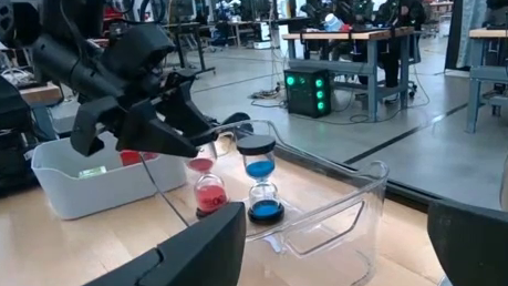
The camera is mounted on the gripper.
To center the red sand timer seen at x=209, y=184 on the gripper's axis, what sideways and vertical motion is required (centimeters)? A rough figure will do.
left 13cm; down 13cm
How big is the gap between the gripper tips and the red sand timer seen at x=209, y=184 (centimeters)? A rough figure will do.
35cm
